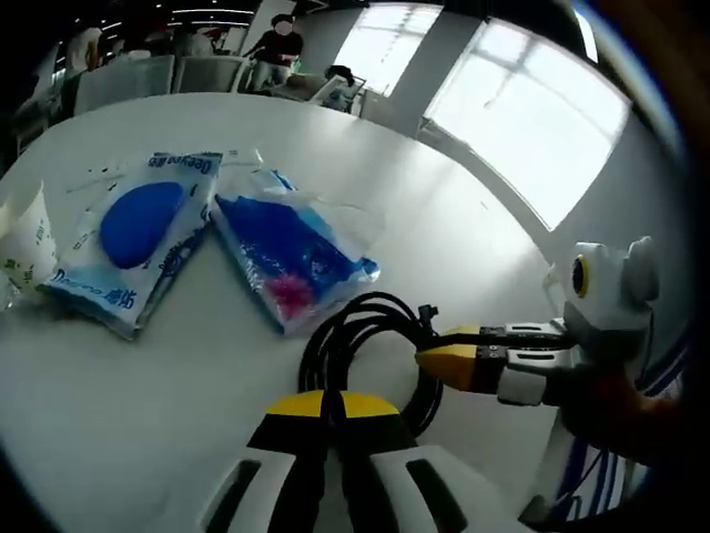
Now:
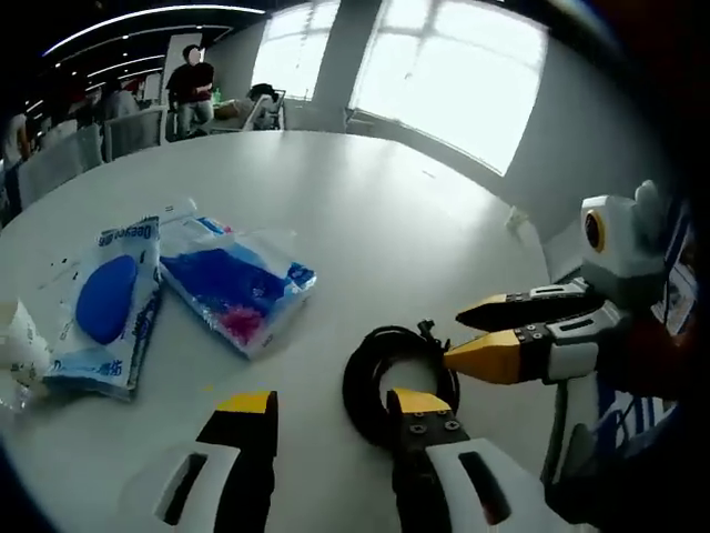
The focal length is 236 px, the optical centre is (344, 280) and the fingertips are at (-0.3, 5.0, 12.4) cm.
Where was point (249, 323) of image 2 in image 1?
[298, 296]
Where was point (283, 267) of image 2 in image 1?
[355, 249]
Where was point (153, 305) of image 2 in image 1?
[192, 244]
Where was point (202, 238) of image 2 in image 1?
[273, 189]
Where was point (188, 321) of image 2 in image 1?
[224, 271]
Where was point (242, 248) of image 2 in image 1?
[315, 214]
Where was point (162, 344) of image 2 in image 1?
[188, 288]
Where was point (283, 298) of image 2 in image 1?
[346, 282]
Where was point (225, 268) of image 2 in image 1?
[289, 229]
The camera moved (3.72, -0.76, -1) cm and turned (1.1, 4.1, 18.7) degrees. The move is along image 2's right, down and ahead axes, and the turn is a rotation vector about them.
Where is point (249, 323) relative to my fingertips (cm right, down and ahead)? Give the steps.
Same point in image 1: (298, 296)
Lens distortion: too large to triangulate
Depth by eye ≈ 17.7 cm
Right of the camera ≈ -7.7 cm
Down from the camera ≈ 3.5 cm
Offset = (right, down, depth) − fingertips = (-7.7, 3.5, 17.7) − (-0.3, 5.0, 12.4) = (-7.4, -1.5, 5.3) cm
Between the fingers? no
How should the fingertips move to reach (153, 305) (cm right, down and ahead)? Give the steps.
Same point in image 1: (192, 244)
Lens distortion: too large to triangulate
Depth by eye ≈ 16.8 cm
Right of the camera ≈ -18.0 cm
Down from the camera ≈ 2.4 cm
Offset = (right, down, depth) − fingertips = (-18.0, 2.4, 16.8) − (-0.3, 5.0, 12.4) = (-17.7, -2.6, 4.4) cm
Between the fingers? no
